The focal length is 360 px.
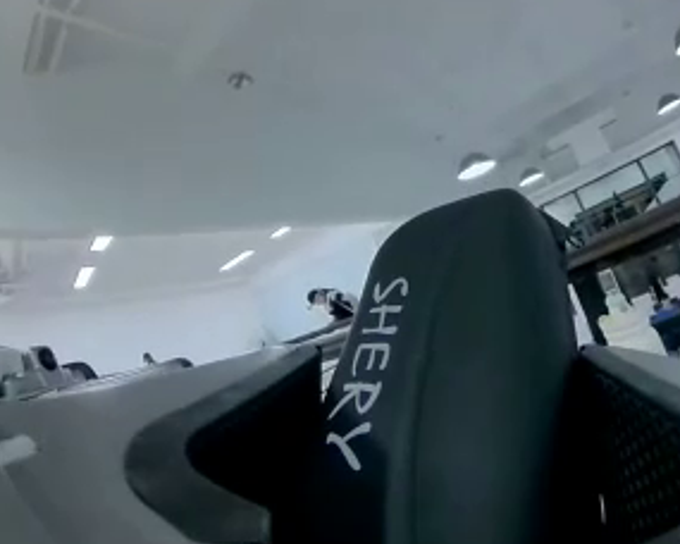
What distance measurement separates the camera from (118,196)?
342.6 cm

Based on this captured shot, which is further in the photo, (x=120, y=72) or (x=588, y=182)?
(x=588, y=182)

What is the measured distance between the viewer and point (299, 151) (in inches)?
166.63

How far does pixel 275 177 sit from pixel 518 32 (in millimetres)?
3545

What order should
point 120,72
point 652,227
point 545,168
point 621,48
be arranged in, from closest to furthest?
point 652,227
point 120,72
point 621,48
point 545,168

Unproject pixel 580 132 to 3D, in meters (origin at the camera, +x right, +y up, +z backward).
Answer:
(4.435, 2.453, -5.363)

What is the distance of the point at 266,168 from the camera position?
4102 mm

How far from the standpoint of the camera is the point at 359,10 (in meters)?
2.871

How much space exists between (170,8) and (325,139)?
2.344 m

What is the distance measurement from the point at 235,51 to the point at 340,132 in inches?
68.83

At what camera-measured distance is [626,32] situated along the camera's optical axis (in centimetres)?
348.7

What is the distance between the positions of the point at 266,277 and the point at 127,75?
23.972 feet

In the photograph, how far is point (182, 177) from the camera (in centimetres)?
367.5

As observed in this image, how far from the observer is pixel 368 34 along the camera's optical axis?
10.510 ft

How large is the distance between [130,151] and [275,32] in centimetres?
177.7

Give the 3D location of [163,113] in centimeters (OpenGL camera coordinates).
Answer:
(-175.5, 139.7, -324.5)

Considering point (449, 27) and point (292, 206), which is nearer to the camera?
point (449, 27)

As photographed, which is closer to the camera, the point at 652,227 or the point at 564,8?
the point at 652,227

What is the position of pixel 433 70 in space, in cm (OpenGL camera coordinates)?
(109.4, 252.9, -398.7)

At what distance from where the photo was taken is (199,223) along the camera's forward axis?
13.058 ft

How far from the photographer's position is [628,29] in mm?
3429

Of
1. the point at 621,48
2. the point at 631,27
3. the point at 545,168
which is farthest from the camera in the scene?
the point at 545,168

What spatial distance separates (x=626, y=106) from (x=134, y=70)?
320.30 inches
